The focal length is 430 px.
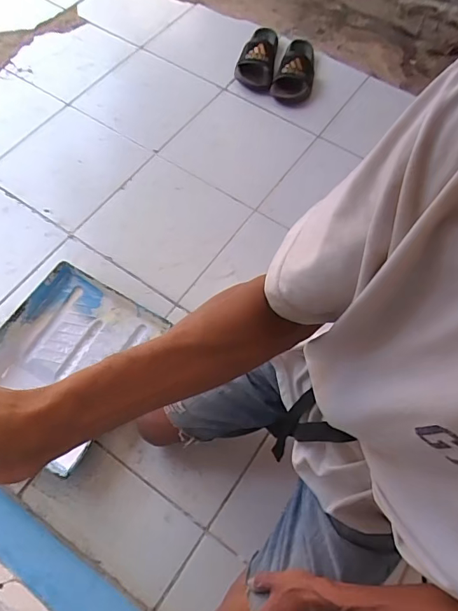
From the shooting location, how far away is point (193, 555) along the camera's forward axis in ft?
2.467

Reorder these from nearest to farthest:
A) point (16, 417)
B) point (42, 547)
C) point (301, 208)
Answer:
point (16, 417) → point (42, 547) → point (301, 208)

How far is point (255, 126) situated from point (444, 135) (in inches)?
40.85

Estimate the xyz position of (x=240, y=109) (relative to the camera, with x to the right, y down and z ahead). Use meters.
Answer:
(0.031, -0.540, 1.171)

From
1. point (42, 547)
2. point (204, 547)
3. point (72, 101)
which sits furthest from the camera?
point (72, 101)

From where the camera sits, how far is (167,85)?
1.236 m

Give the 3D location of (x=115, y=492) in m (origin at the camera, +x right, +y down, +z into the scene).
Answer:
(-0.211, 0.349, 0.793)

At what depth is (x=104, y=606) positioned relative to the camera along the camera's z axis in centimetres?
64.6

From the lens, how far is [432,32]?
1329mm

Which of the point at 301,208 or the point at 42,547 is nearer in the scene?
the point at 42,547

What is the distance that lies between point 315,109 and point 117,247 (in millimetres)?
676

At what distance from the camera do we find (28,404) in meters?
0.257

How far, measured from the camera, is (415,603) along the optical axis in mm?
434

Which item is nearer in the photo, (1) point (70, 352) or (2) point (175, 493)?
(2) point (175, 493)

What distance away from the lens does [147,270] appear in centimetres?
98.7

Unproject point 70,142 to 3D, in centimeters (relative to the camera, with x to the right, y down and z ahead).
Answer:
(-43.8, -45.0, 117.4)

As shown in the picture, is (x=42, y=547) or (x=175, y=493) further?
(x=175, y=493)

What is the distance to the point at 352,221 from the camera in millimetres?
295

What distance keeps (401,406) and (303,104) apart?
1091 millimetres

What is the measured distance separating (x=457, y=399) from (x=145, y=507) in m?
0.685

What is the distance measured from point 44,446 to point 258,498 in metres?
0.563

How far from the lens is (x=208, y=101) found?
123.6 centimetres

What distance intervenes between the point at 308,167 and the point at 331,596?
977 millimetres
